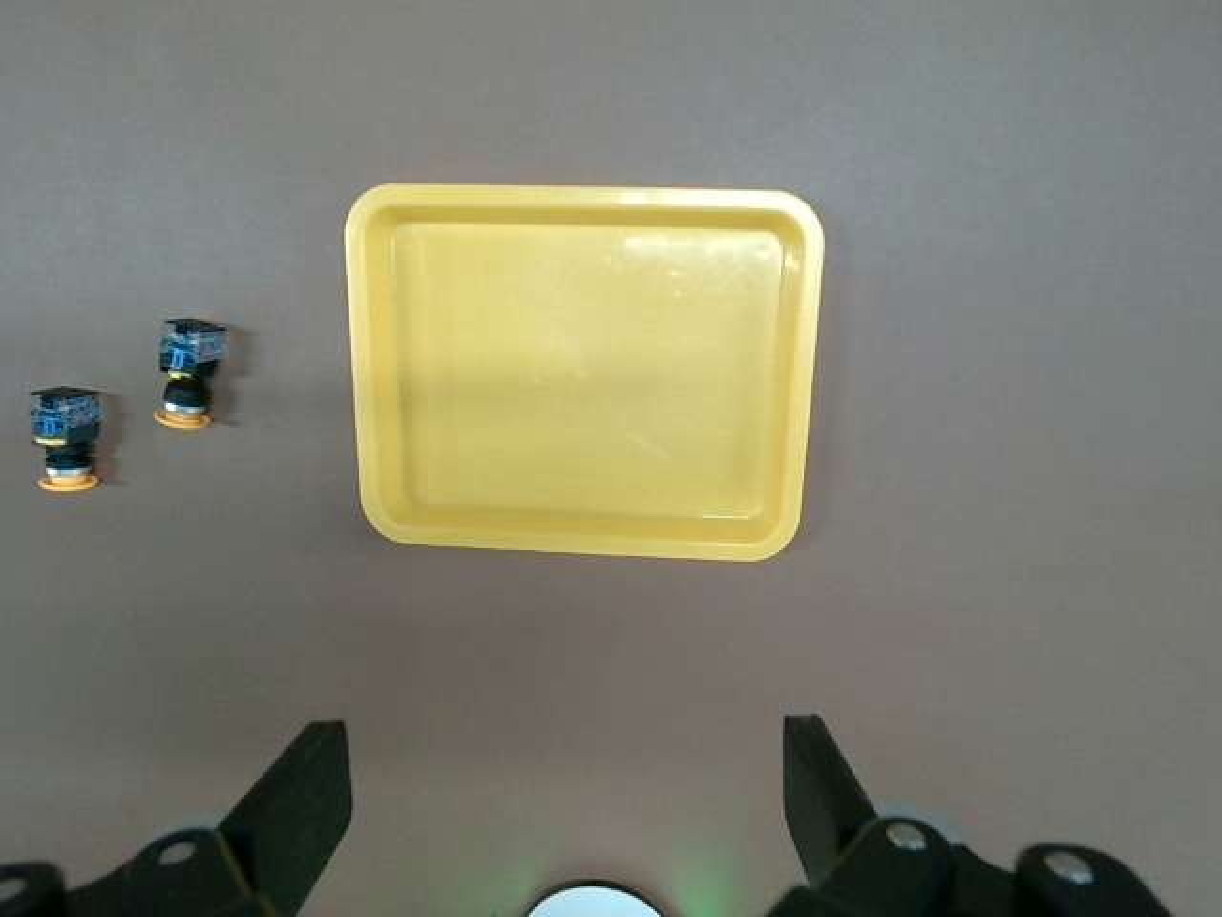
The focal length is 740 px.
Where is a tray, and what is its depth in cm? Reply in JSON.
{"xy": [583, 362], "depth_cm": 55.3}
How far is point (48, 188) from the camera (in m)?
0.553
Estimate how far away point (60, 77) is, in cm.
53.3
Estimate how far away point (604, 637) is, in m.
0.608
